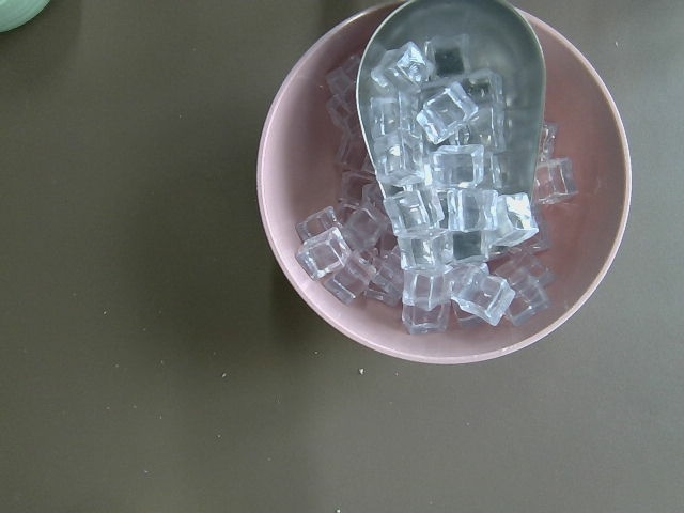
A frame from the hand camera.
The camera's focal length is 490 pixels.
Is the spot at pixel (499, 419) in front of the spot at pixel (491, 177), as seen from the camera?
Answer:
no
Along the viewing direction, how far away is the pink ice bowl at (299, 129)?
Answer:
0.300 metres or so.
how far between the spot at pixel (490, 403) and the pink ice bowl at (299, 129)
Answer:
Somewhere around 0.231 metres.
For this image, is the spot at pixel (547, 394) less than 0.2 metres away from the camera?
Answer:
no
